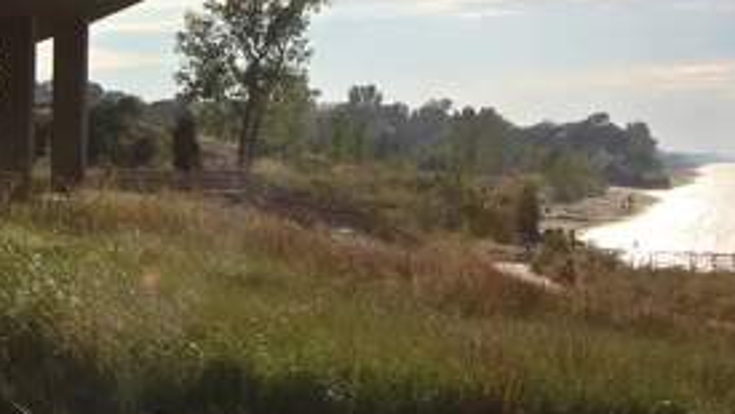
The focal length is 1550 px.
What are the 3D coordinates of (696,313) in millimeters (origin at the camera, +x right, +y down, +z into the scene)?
(4929, 1594, 23467)

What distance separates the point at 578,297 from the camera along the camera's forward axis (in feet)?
65.5

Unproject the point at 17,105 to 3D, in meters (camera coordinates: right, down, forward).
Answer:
(-9.13, -2.64, 40.02)

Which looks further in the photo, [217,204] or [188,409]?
[217,204]

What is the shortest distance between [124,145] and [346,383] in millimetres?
53115

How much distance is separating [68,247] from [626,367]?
8.30 m

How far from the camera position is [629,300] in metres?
22.8

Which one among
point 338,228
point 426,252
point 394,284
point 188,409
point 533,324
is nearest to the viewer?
point 188,409

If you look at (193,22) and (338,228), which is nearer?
(338,228)

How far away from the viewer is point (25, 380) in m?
10.7

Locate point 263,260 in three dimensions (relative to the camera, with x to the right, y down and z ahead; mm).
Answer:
(-1323, 674, 19647)

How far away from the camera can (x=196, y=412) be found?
1009 centimetres

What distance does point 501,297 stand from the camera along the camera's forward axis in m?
18.0

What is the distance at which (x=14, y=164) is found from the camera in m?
39.8

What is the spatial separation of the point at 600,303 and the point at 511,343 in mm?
7253

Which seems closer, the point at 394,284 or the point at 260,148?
the point at 394,284

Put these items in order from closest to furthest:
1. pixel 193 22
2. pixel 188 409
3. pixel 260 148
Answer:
1. pixel 188 409
2. pixel 193 22
3. pixel 260 148

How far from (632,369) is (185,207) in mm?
16086

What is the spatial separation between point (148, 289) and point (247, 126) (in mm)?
51772

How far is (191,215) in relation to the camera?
25.5m

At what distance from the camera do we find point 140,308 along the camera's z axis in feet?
40.7

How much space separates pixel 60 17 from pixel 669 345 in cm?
3010

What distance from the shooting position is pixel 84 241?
1928 centimetres
